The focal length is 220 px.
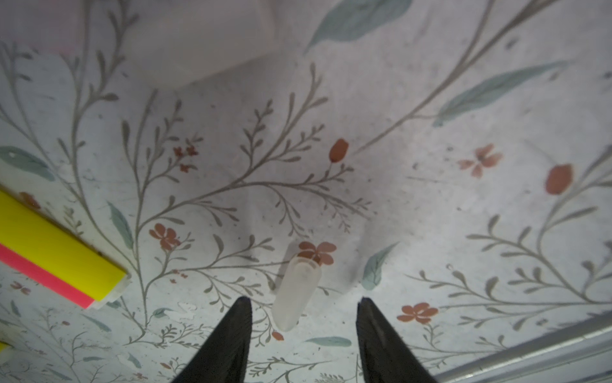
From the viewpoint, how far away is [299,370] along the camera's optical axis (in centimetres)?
16.7

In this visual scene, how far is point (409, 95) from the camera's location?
0.062 meters

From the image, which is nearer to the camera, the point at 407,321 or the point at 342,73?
the point at 342,73

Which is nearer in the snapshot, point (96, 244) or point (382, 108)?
point (382, 108)

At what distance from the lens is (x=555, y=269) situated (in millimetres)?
88

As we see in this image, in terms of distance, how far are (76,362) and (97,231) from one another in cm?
22.1

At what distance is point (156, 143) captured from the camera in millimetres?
80

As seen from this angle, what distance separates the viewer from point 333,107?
6.6cm

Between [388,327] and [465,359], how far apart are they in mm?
99

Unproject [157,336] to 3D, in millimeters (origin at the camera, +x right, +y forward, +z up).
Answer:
(-114, 167, -104)

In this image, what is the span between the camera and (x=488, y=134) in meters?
0.065

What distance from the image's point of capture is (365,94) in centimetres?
6.3

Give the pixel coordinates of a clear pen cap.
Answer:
(297, 293)

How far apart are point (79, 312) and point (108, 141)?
0.524 feet

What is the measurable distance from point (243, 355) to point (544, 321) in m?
0.139

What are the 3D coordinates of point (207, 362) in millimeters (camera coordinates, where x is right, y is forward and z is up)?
(-28, 61, -44)

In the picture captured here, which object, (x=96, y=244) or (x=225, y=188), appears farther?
(x=96, y=244)

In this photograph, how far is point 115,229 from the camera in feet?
0.354
